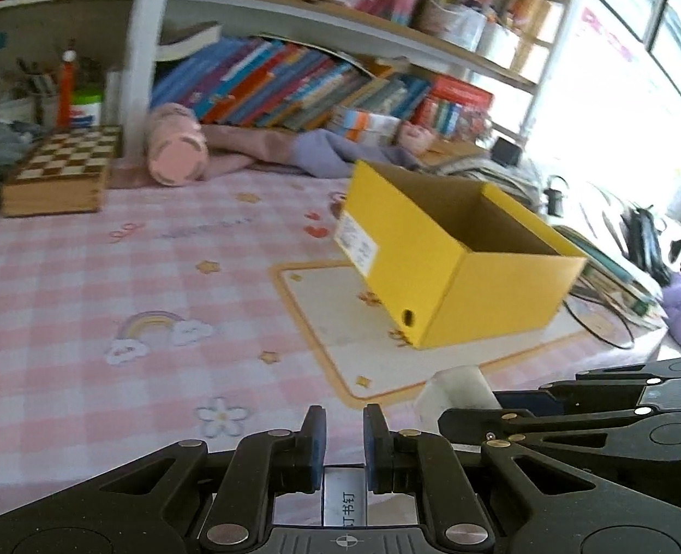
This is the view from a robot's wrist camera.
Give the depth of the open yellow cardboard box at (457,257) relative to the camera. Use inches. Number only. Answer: 13.9
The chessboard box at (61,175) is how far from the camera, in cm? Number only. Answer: 42.9
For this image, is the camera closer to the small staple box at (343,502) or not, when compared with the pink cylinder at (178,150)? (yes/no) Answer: Yes
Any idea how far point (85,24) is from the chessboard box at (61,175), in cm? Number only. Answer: 54.6
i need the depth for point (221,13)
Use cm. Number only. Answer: 77.4
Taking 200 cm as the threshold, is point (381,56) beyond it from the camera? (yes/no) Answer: No
